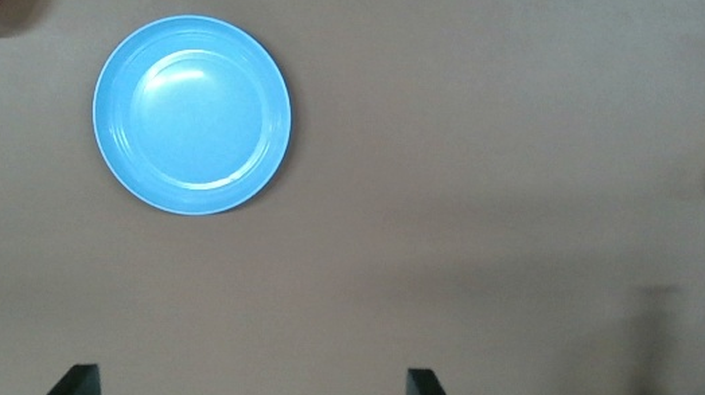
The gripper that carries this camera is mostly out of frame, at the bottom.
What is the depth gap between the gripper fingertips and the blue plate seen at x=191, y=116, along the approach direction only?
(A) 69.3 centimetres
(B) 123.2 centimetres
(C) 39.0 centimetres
(C) 39.0 centimetres
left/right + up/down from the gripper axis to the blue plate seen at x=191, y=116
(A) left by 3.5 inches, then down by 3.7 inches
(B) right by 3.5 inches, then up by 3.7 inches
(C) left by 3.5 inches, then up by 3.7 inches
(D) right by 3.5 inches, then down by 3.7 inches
(C) left by 3.5 inches, then up by 3.7 inches
